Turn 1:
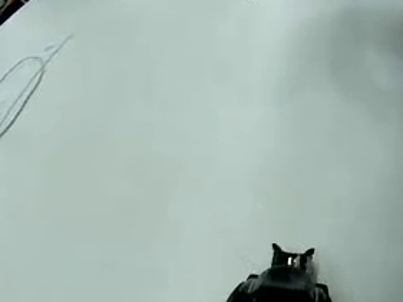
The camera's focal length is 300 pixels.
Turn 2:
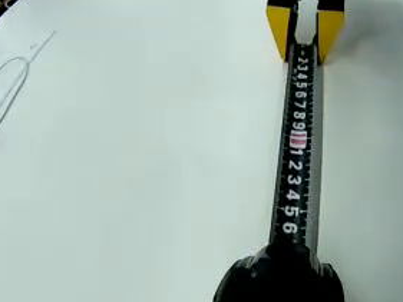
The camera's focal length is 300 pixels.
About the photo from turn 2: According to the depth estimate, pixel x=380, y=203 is 6.3 in from the camera.
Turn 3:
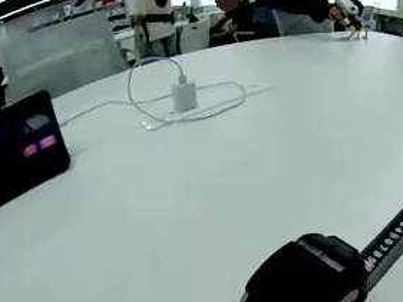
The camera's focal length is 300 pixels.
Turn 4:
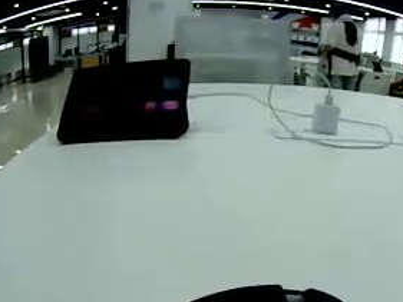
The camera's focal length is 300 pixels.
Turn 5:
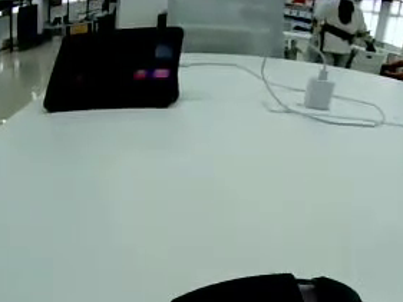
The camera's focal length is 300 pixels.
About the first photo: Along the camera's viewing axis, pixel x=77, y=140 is 11.8 in out.
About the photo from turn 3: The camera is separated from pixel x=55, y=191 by 16.6 in.
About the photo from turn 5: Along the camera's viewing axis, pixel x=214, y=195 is 10.5 in out.
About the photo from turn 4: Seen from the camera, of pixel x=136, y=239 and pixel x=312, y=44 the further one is pixel x=312, y=44.
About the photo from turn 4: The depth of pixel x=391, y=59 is 199.0 in.
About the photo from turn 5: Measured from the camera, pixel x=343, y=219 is 9.2 in away.
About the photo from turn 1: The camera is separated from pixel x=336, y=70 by 10.7 in.
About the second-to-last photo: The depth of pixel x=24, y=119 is 154.1 in.
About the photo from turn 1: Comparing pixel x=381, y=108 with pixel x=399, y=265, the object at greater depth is pixel x=381, y=108.
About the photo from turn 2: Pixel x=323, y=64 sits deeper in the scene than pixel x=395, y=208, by 3.4 in.
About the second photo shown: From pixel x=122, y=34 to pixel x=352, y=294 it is 15.1 in.
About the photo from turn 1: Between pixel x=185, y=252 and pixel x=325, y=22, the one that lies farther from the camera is pixel x=325, y=22.
